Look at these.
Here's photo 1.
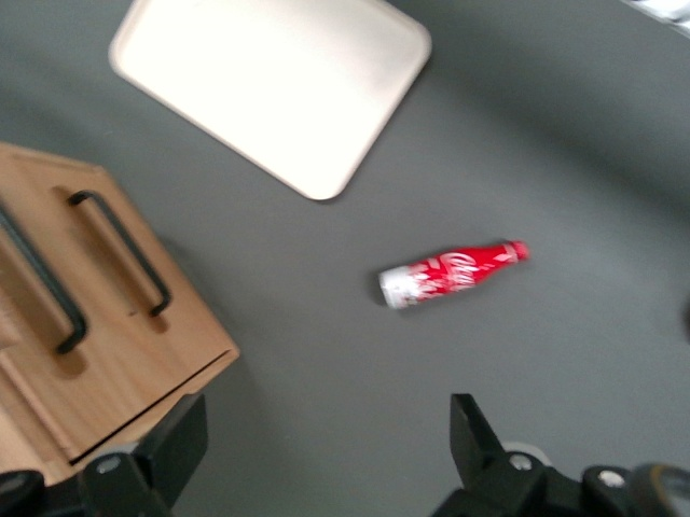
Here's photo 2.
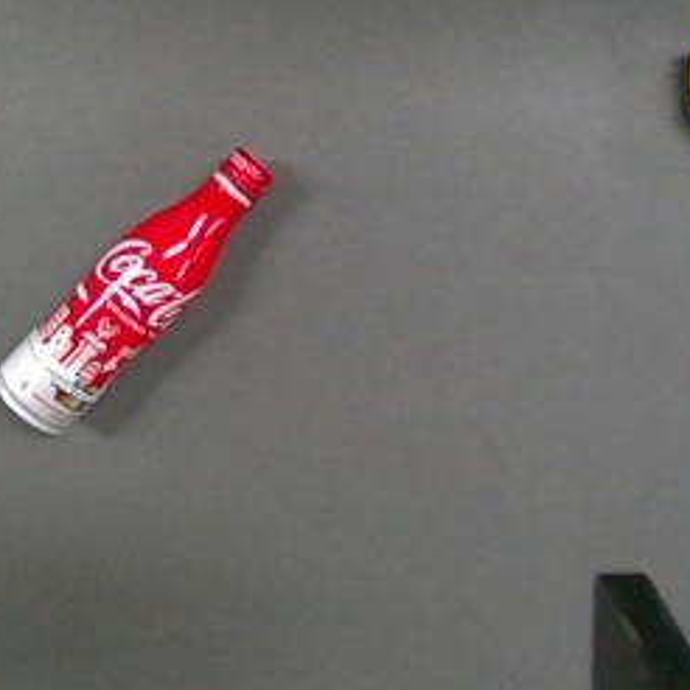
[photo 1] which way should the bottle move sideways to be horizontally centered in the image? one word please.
left
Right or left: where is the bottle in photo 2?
left
